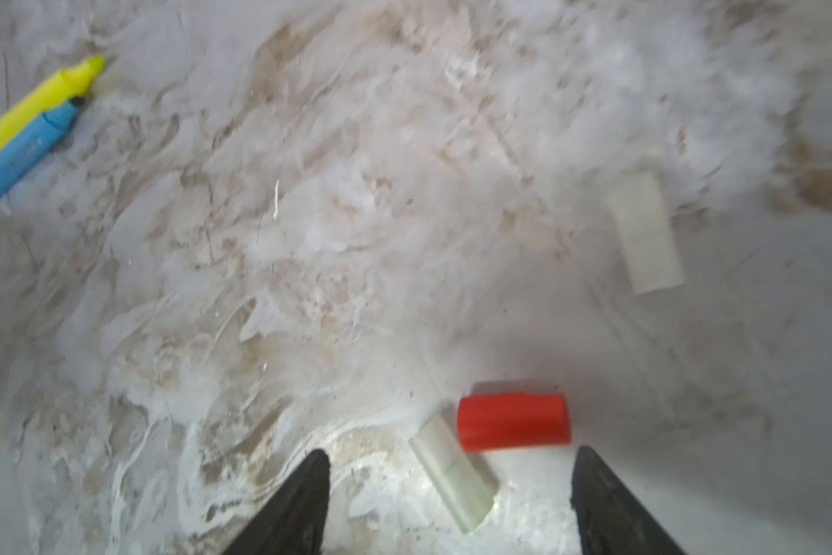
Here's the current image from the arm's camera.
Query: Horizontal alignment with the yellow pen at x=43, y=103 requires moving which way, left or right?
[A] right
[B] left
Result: B
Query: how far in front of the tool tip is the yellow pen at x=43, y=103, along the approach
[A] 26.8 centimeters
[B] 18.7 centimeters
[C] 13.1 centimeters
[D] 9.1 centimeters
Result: B
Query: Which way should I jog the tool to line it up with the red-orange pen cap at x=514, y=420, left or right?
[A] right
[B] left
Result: A
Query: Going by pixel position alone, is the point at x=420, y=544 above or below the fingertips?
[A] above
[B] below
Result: B
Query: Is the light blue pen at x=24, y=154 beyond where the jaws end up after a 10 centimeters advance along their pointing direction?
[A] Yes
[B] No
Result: A
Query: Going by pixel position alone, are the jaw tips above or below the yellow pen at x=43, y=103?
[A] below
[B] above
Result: A
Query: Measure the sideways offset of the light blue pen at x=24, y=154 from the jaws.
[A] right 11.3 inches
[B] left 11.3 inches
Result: B
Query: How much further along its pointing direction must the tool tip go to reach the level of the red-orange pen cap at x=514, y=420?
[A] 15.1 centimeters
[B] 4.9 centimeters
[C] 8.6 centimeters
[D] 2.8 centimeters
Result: D
